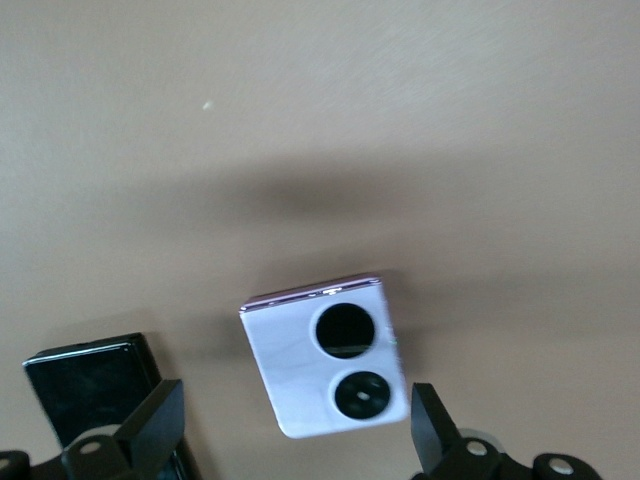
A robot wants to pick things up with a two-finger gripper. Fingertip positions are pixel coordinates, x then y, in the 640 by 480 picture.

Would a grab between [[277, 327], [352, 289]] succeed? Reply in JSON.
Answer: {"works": false, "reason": "too_narrow"}

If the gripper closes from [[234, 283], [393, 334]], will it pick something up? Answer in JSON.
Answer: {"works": false, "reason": "finger_hits_object"}

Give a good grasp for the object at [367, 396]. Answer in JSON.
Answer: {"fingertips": [[252, 369], [409, 337]]}

